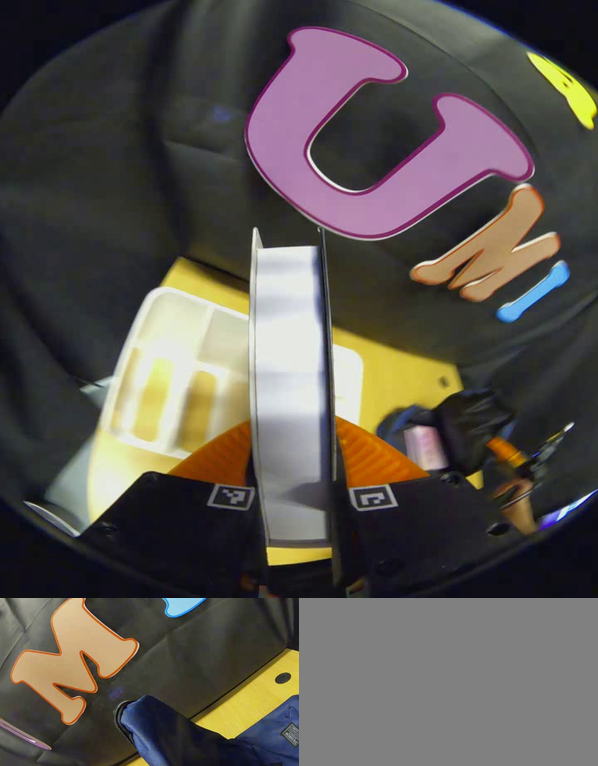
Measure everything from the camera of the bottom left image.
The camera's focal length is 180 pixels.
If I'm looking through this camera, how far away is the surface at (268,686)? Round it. approx. 44cm
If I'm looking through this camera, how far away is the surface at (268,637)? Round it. approx. 47cm
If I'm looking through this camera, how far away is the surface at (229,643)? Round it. approx. 48cm
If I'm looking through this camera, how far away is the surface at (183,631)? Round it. approx. 47cm
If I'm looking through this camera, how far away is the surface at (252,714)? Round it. approx. 41cm
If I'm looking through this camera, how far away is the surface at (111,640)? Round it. approx. 47cm
